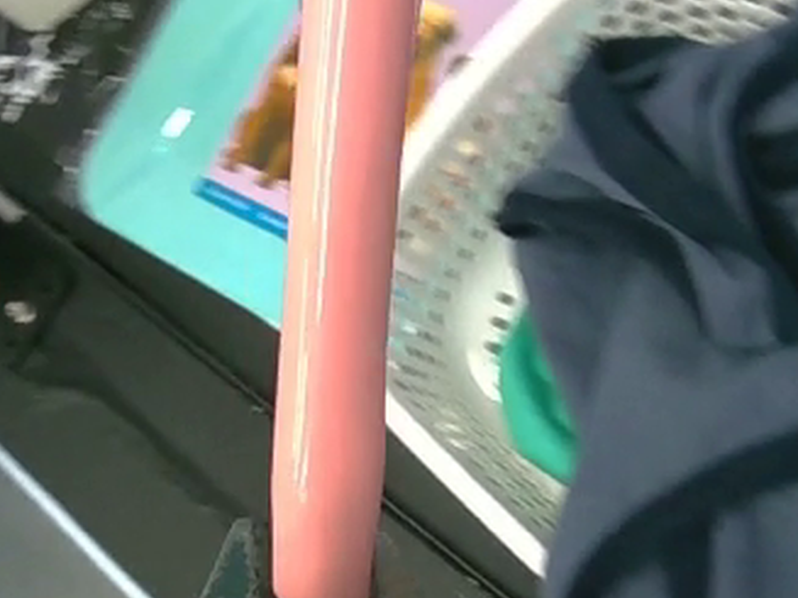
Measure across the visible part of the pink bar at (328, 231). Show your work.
Real size ≈ 1.0 cm
Opposite edges: (291, 228), (393, 238)
Size in the image = √((393 - 291)² + (238 - 228)²) = 102 px
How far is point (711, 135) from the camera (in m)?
0.33
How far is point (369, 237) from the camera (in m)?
0.09
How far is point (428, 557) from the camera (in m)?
0.46
